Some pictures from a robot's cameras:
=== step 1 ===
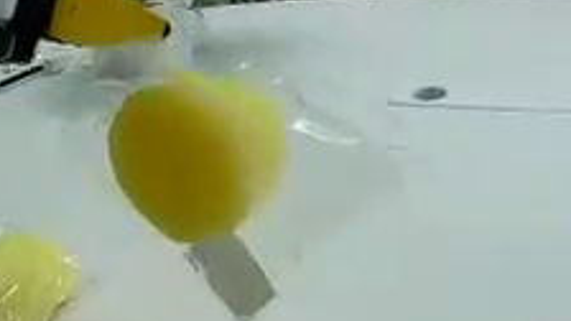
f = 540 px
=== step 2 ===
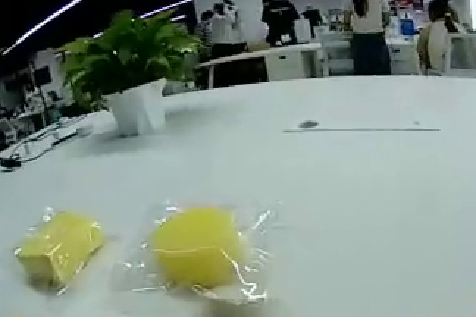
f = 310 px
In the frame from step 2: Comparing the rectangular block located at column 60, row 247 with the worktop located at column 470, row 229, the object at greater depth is the rectangular block.
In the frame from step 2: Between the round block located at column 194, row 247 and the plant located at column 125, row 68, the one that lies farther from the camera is the plant.
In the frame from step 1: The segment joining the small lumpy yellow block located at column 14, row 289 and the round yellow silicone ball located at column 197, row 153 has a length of 8.4in.
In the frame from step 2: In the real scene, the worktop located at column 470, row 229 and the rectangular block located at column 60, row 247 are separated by 16.4in, point to point.
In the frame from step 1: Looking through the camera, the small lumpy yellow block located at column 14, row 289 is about 13.2in away.
